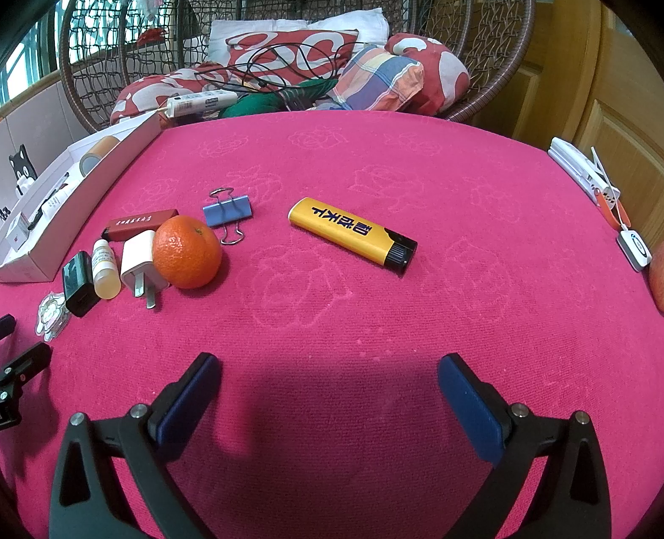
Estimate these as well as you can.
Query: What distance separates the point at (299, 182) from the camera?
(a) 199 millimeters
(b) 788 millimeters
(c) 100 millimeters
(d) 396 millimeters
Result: (a)
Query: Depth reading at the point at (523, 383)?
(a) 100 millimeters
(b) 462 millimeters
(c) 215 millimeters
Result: (a)
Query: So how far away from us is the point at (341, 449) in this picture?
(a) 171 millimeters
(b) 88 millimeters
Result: (b)
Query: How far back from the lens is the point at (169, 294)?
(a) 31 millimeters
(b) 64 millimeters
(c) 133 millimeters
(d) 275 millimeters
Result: (c)
